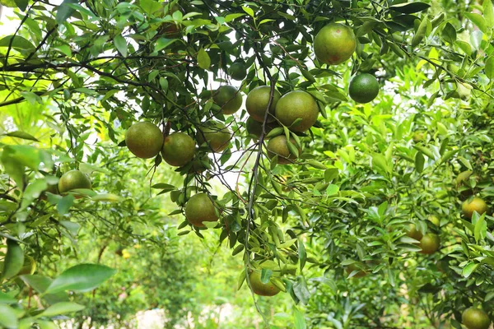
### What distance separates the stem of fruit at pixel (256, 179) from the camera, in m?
1.075 metres

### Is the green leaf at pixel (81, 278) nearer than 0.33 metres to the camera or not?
No

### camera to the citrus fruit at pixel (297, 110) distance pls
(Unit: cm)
109.1 centimetres

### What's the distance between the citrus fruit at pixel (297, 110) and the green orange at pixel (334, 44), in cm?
11.6 centimetres

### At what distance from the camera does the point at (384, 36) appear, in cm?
110.1 centimetres

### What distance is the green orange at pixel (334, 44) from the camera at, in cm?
107.9 centimetres

